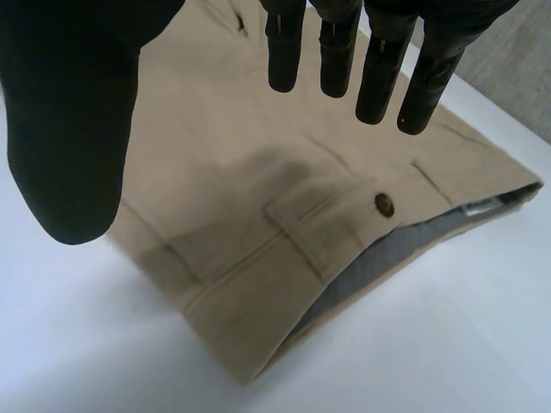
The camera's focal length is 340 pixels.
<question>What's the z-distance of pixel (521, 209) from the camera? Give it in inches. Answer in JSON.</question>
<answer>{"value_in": 13.7}</answer>
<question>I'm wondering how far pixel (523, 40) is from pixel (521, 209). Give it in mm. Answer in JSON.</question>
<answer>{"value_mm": 425}</answer>
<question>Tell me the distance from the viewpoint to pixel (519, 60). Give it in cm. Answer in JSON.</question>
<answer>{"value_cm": 60.2}</answer>
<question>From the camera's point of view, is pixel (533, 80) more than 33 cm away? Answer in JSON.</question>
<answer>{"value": true}</answer>
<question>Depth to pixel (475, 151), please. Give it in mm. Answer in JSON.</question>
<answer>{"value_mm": 366}</answer>
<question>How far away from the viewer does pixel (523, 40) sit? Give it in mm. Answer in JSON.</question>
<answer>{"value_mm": 592}</answer>
